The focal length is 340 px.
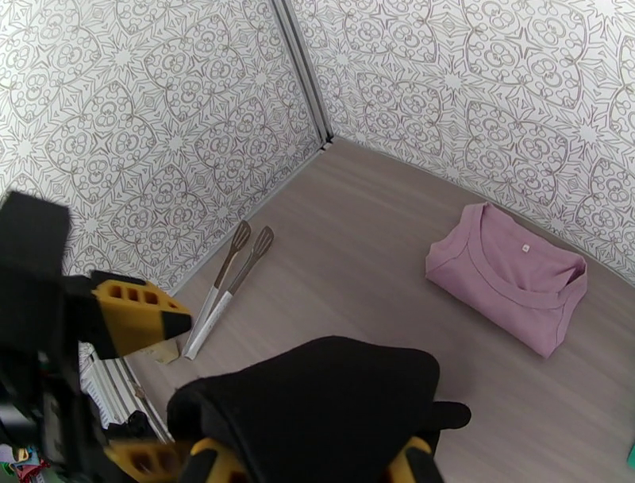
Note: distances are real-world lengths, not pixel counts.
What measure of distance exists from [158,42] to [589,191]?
2.525ft

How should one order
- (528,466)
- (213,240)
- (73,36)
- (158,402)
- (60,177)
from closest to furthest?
(528,466) < (73,36) < (60,177) < (158,402) < (213,240)

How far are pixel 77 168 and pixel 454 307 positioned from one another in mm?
666

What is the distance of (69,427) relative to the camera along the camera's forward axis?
10.7 cm

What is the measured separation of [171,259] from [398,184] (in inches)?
19.80

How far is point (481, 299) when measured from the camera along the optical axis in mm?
447

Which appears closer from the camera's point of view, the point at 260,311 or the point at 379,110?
the point at 260,311

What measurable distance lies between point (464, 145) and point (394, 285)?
0.941 ft

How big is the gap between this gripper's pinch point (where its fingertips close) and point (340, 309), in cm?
44.4

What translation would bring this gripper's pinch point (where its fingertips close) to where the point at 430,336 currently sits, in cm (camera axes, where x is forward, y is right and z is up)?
(37.1, 16.8, -8.4)

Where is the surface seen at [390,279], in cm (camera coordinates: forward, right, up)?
(53.5, 12.3, -5.4)

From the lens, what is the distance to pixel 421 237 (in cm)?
56.5

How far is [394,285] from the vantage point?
526 mm

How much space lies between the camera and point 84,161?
45.7cm

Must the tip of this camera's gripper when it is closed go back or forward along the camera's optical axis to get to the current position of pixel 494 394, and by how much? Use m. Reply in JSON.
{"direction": "forward", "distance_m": 0.289}

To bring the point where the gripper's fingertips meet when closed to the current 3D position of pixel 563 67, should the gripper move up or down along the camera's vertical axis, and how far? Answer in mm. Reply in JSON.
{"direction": "up", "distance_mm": 289}

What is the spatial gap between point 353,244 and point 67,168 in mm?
535

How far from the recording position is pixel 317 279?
1.880ft

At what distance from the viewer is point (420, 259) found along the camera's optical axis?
541 mm

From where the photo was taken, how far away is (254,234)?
67.1 centimetres

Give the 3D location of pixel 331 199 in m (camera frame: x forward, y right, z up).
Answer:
(0.673, 0.033, 0.093)

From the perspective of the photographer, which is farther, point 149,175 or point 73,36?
point 149,175

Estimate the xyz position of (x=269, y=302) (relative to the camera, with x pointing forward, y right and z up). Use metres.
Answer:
(0.573, -0.079, -0.097)

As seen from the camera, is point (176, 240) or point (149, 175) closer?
point (149, 175)

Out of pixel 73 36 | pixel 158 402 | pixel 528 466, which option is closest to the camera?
pixel 528 466

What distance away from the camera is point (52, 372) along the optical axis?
0.110 m

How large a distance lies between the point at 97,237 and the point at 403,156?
64.8 cm
